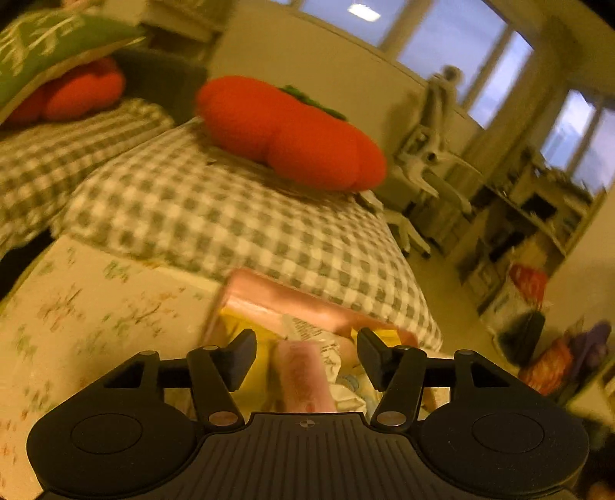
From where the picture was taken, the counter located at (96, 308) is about 21.5 centimeters away.
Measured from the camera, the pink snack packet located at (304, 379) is 20.2 centimeters away.
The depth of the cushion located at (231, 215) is 32.2 centimeters.
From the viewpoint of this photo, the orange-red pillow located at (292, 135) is 36.3 centimeters away.
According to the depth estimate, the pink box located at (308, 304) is 33.5 centimeters from the camera.
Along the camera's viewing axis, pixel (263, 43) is 148.5 centimeters out.
